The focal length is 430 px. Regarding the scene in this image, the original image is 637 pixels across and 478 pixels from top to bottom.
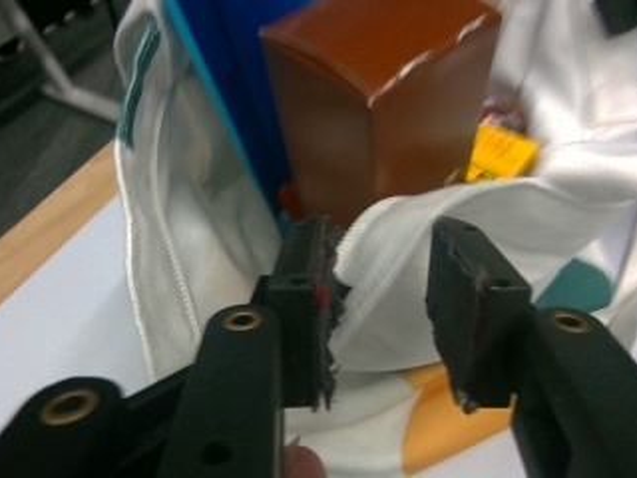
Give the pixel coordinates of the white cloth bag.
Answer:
(616, 200)

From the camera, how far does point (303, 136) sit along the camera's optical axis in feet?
0.497

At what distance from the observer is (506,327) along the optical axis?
0.245ft

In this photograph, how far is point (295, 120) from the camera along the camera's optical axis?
5.85 inches

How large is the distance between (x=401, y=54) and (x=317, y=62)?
24 millimetres

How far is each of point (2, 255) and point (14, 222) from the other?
1094 mm

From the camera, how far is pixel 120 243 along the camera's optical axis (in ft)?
1.110

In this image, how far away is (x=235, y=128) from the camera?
0.165 m

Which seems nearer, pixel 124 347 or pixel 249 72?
pixel 249 72

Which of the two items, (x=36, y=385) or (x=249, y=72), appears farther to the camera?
(x=36, y=385)

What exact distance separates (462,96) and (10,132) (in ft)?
5.997

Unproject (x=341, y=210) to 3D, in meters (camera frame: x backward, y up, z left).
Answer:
(-0.168, 0.011, -0.009)

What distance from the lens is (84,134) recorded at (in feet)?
4.880

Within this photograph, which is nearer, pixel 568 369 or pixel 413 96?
pixel 568 369

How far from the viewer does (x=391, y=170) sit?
0.441 ft

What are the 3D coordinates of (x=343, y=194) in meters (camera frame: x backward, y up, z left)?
(-0.160, 0.017, -0.009)

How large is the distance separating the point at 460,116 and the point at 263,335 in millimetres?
114

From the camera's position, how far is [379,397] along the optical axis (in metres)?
0.213
